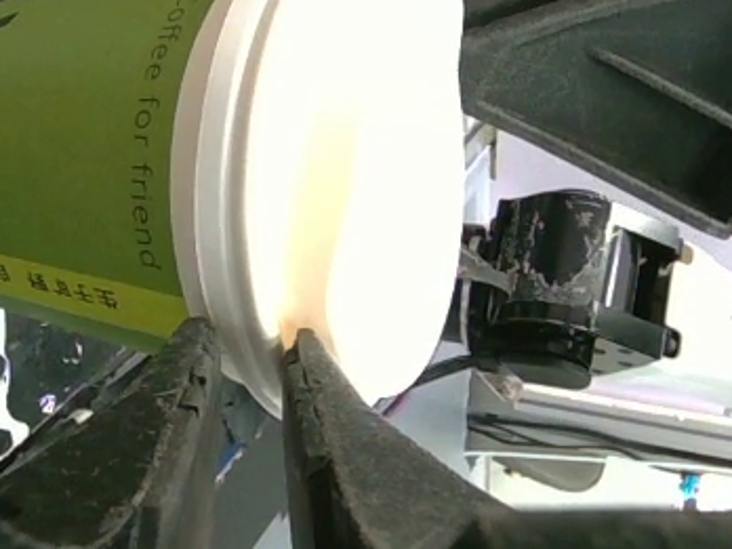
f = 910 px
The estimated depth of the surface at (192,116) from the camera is 14.0 centimeters.
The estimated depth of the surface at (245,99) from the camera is 13.7 centimeters.
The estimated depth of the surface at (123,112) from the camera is 14.6 centimeters.
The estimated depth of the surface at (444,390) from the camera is 73.1 centimeters.
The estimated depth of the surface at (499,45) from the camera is 19.3 centimeters.
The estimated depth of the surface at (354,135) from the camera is 15.6 centimeters.
